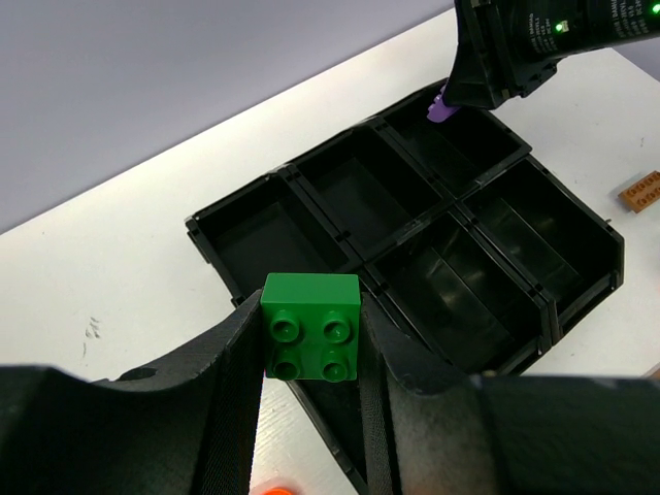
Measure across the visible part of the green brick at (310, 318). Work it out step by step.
Physical size: about 3.5 cm
Edges: (309, 378), (311, 274)
Size in pixels = sqrt((311 - 309)^2 + (378 - 274)^2) = 104 px
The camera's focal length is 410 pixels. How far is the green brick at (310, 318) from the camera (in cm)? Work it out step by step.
Depth = focal length * physical size / size in pixels = 410 * 3.5 / 104 = 13.8 cm
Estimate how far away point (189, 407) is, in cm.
6.4
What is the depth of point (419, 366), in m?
0.081
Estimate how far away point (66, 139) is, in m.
0.442
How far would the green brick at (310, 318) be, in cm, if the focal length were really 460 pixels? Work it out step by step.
Depth = focal length * physical size / size in pixels = 460 * 3.5 / 104 = 15.5 cm
